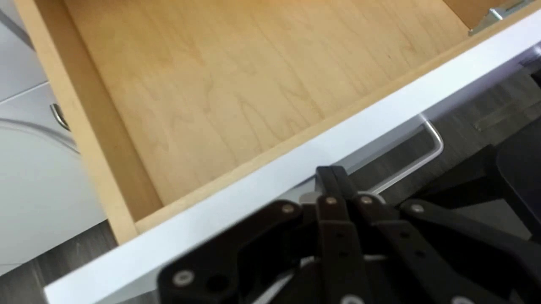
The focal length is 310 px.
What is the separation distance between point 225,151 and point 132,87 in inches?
4.15

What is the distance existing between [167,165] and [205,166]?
0.107ft

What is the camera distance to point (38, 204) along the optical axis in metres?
0.60

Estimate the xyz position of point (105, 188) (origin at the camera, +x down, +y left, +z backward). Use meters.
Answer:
(0.020, 0.097, -0.179)

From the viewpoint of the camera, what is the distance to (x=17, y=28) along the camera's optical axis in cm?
29.0

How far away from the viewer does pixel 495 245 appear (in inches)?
3.87

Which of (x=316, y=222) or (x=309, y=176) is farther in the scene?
(x=309, y=176)

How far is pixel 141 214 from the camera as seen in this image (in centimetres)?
19.4

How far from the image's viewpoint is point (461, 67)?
18.8 cm

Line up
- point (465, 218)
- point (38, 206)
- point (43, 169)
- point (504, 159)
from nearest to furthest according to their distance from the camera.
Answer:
1. point (465, 218)
2. point (504, 159)
3. point (43, 169)
4. point (38, 206)

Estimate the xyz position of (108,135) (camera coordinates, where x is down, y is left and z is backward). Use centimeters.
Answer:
(-1.2, 11.4, -21.5)

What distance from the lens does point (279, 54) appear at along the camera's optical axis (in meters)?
0.31

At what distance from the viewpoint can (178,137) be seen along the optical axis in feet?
0.91

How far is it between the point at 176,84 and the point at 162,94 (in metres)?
0.02

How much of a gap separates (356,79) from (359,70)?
0.037 feet

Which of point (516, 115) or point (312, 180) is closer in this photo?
point (312, 180)

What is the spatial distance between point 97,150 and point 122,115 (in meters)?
0.10

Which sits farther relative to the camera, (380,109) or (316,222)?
(380,109)

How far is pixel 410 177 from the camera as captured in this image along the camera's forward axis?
1015mm

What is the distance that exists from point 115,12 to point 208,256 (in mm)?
308

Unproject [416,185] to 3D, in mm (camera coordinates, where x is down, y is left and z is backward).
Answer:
(107, -466, -1008)

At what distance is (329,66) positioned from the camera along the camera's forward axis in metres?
0.31

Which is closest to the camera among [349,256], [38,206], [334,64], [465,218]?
[349,256]
